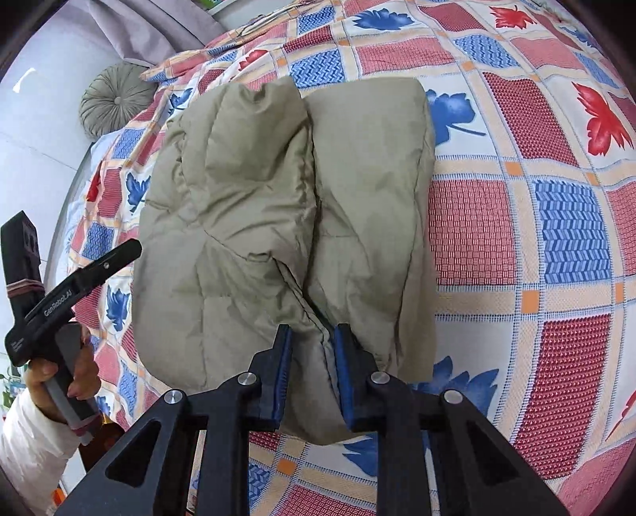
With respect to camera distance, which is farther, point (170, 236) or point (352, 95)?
point (170, 236)

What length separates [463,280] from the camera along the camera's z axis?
0.17m

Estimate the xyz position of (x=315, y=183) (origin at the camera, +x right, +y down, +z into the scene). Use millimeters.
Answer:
(3, -58, 153)

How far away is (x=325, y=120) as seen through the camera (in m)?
0.15

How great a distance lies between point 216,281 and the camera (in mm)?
144

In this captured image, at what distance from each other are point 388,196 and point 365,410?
10.3cm

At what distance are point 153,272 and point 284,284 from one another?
0.12 m

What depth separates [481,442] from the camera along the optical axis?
4.4 centimetres

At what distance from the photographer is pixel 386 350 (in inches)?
4.42

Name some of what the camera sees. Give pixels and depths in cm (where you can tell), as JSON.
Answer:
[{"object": "patchwork bedspread", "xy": [555, 239]}, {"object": "padded jacket", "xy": [286, 222], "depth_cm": 13.7}]

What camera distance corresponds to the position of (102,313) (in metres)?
0.44

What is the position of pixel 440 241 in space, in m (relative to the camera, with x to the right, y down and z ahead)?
(0.107, -0.025, 0.181)

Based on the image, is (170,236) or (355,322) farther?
(170,236)

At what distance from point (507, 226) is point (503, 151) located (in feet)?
0.28

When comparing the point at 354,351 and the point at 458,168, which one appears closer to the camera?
the point at 354,351

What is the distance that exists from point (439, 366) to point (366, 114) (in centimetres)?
18.6

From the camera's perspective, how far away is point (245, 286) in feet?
0.45

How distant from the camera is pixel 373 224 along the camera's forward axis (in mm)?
122
